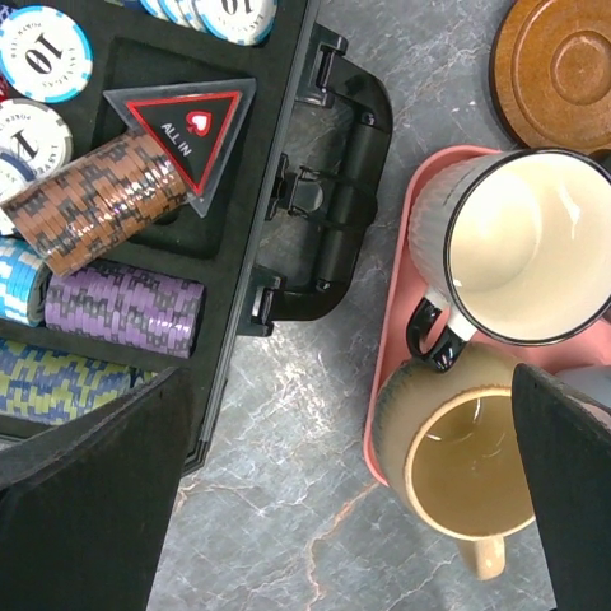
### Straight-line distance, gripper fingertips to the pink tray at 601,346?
10.6 inches

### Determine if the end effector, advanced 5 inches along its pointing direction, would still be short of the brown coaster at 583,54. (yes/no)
yes

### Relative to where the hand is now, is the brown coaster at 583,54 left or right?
right

